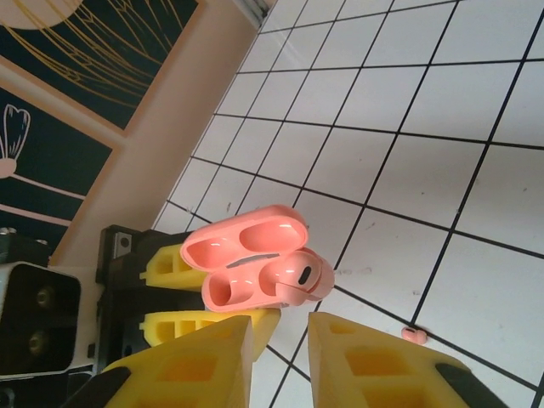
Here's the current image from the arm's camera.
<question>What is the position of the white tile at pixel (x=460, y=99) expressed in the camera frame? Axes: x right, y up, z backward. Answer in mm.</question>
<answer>(214, 122, -377)</answer>
